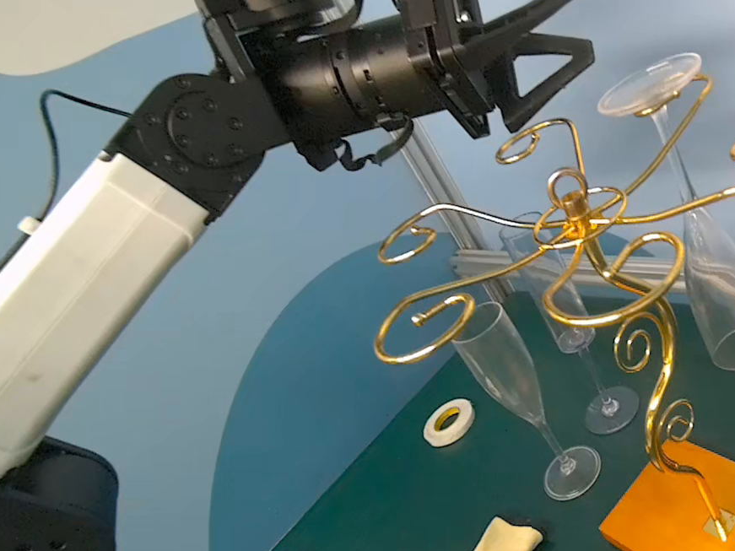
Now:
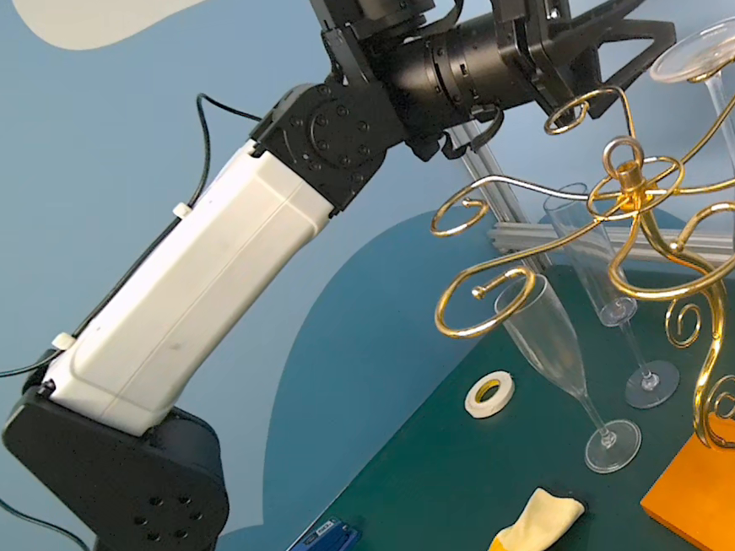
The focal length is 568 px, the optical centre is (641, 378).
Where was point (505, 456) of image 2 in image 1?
[464, 485]
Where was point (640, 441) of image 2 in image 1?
[600, 467]
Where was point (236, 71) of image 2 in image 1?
hidden
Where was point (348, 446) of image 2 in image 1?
[301, 478]
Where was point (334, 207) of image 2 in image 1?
moved
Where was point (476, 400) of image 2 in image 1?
[435, 428]
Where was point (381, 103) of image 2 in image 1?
moved
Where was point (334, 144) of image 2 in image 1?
moved
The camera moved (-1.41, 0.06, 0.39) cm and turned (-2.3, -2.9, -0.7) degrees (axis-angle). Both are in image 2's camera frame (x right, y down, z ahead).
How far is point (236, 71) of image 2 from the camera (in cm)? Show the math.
Same point in image 1: hidden, so can't triangulate
Depth ≈ 67.6 cm
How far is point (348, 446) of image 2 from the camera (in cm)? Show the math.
Same point in image 1: (301, 478)
Lens distortion: small
With the camera's turn undone = (301, 478) rotated by (2.3, 2.9, 0.7) degrees = (340, 448)
Disparity in x = 340 - 348 = -8 px, too small to triangulate
Depth ≈ 83.5 cm
